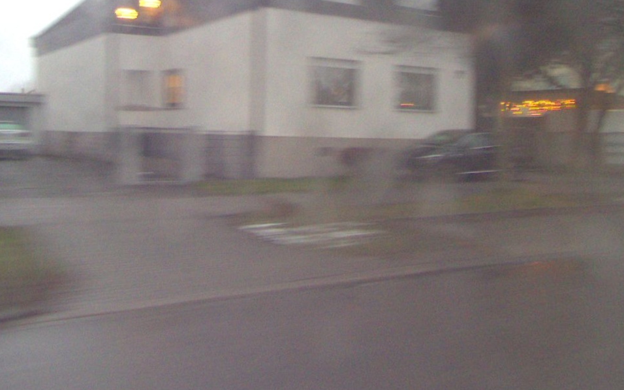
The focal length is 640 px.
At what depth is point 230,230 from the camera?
29.5ft

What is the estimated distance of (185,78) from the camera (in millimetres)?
20514

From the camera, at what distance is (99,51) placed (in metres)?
21.3

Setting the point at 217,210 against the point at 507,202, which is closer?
the point at 217,210

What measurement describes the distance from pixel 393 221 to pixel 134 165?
764 centimetres

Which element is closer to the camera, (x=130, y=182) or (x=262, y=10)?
(x=130, y=182)

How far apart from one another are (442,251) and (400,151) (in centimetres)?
1022

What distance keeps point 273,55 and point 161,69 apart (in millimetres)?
6560

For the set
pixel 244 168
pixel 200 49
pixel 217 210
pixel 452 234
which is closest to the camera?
pixel 452 234

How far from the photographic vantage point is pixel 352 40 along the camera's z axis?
18.7 m

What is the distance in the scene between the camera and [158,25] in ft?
71.5

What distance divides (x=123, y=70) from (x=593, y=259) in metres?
16.9

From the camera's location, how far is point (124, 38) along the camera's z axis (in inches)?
834

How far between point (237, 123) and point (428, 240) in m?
9.99

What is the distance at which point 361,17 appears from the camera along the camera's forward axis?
1875 cm

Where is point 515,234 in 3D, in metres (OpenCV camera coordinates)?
(2.91, 0.53, 9.95)

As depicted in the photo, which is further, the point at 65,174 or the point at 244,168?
the point at 244,168

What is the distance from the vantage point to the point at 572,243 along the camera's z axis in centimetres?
980

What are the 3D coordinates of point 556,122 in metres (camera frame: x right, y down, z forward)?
(8.78, -2.60, 24.79)

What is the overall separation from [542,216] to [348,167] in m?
6.52

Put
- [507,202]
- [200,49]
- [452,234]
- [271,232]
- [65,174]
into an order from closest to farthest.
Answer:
[271,232] → [452,234] → [507,202] → [65,174] → [200,49]

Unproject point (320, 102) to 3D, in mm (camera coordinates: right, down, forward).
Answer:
(227, -2486, 18192)

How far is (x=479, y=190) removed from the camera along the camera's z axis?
44.1 ft
